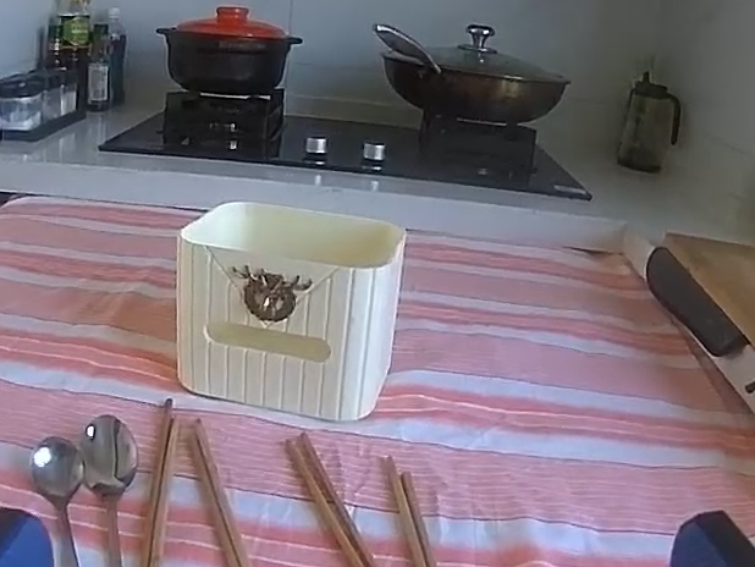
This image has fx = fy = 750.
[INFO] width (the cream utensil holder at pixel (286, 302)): 16.5 centimeters
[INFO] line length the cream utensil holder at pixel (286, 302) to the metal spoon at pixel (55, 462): 19.8 centimeters
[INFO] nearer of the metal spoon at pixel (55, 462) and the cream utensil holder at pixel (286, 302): the metal spoon
